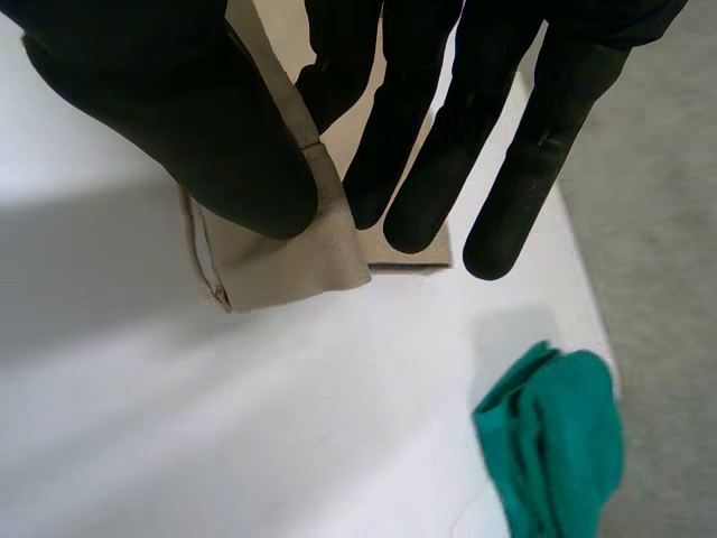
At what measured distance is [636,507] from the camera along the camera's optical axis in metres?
0.78

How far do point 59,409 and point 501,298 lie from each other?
43.1cm

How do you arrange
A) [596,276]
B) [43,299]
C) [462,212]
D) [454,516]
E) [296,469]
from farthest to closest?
[596,276] → [462,212] → [454,516] → [296,469] → [43,299]

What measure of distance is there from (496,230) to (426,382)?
288 mm

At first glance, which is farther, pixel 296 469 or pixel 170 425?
pixel 296 469

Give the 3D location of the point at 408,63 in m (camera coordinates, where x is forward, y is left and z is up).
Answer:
(0.127, -0.016, 0.058)

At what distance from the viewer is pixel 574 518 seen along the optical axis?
391 millimetres

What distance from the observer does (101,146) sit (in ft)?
0.79

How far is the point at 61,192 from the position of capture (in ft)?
0.73

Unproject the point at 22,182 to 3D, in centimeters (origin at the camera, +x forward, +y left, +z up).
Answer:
(21.3, 16.1, 4.0)

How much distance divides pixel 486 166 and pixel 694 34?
327 mm

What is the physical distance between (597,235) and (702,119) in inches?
8.13

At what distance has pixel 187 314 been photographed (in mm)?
253

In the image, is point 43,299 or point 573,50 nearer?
point 573,50

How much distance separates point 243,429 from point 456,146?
0.21m

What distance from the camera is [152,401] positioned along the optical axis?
0.757ft

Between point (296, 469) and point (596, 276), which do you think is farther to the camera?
point (596, 276)

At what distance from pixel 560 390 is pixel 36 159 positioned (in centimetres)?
43.4

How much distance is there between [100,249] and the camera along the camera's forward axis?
0.23 metres

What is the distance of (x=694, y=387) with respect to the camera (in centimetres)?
67.5

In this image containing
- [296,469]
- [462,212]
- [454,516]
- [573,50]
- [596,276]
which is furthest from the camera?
[596,276]

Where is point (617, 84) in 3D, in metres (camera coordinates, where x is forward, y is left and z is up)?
(0.636, -0.383, 0.263)

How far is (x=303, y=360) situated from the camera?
301mm
